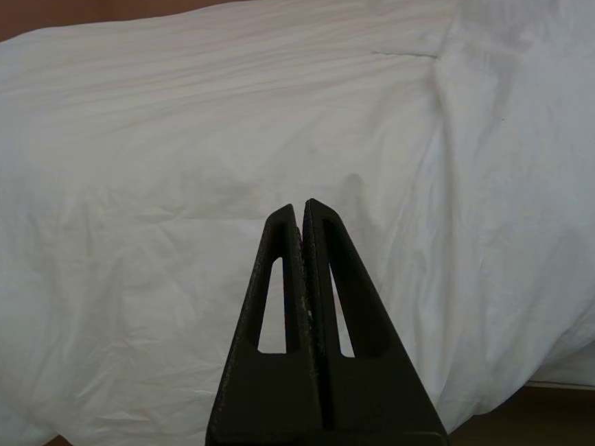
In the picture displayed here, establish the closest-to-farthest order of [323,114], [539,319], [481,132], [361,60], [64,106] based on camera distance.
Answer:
1. [539,319]
2. [481,132]
3. [323,114]
4. [64,106]
5. [361,60]

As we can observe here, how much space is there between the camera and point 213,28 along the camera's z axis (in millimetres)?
1065

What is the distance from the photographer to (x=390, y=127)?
480 millimetres

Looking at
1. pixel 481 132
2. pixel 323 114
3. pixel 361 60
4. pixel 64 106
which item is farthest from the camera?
pixel 361 60

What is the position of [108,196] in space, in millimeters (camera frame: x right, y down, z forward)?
(-202, -29, 461)

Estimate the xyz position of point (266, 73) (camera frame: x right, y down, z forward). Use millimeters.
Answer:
(-47, -229, 679)

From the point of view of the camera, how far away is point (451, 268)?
400mm

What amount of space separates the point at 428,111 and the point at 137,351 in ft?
1.323

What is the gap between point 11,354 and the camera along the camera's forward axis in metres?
0.467

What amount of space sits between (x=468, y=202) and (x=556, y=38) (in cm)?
25.5

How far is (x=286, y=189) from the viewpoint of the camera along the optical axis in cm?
44.7

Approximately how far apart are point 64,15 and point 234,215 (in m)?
2.407

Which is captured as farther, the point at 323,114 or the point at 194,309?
the point at 323,114

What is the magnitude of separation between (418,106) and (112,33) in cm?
75.7

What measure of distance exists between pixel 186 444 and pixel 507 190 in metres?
0.401

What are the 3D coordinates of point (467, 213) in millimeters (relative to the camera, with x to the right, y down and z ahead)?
(151, -9, 405)

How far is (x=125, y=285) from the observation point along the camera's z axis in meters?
0.451

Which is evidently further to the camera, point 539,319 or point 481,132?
point 481,132

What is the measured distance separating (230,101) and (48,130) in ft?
0.747

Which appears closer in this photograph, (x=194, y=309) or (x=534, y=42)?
(x=194, y=309)

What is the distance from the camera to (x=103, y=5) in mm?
2691

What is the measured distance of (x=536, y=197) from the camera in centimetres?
39.4

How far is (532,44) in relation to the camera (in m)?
0.513
